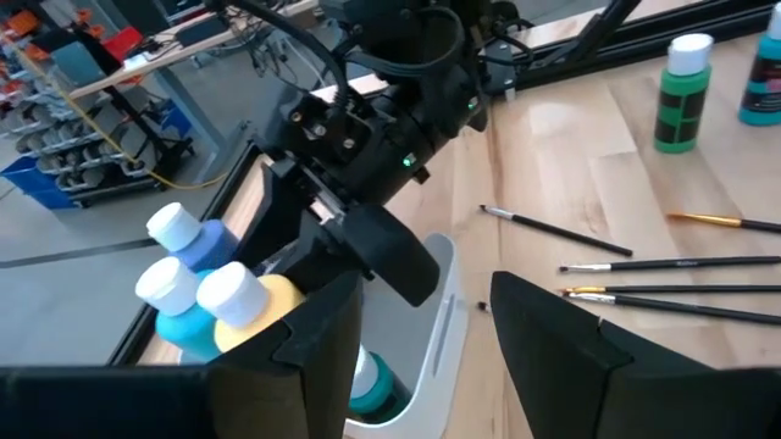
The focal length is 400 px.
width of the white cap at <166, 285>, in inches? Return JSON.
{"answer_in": 1.2}
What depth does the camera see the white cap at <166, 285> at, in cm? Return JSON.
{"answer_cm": 21.4}
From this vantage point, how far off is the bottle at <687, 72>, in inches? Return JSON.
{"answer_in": 12.4}
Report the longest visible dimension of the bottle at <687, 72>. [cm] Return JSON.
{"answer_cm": 10.0}
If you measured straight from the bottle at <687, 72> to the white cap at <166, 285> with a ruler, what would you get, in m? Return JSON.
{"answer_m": 0.404}
